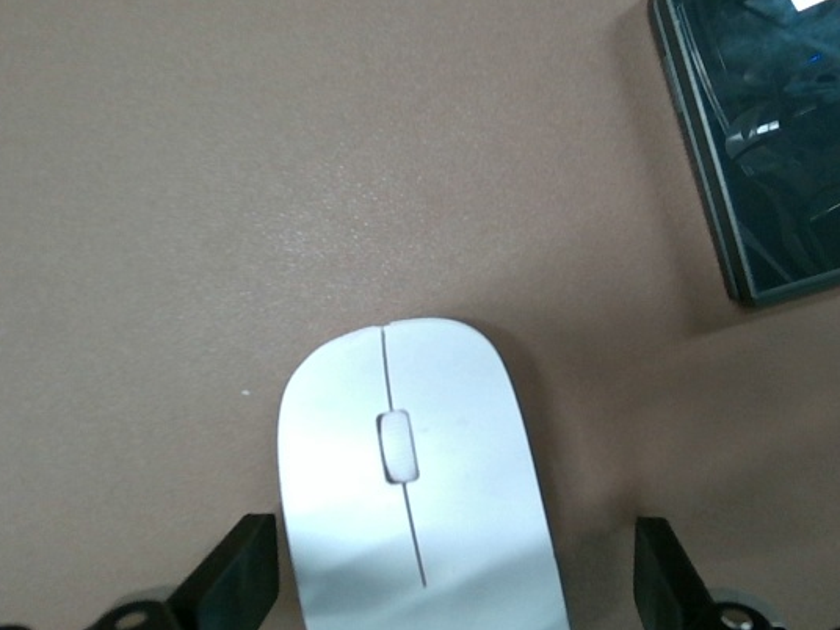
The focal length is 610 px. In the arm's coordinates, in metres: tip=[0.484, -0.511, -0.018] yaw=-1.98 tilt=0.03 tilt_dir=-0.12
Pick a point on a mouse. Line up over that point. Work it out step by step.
Mouse: pixel (419, 533)
Going straight down, the gripper lands at: (457, 531)
Error right in the image ~ -0.006 m
Error up in the image ~ 0.013 m
Image right, in the arm's axes = (cos(yaw), sin(yaw)) = (cos(-1.98), sin(-1.98)) = (-0.398, -0.917)
Image up, in the arm's axes = (-sin(yaw), cos(yaw)) = (0.917, -0.398)
Move = error right * image right + error up * image up = -0.006 * (-0.398, -0.917) + 0.013 * (0.917, -0.398) = (0.014, 0.000) m
Target = tip + move = (0.484, -0.511) + (0.014, 0.000) = (0.498, -0.511) m
Distance to move = sqrt(0.014**2 + 0.000**2) = 0.014 m
Already lined up (within 0.02 m)? 0.014 < 0.02, so yes
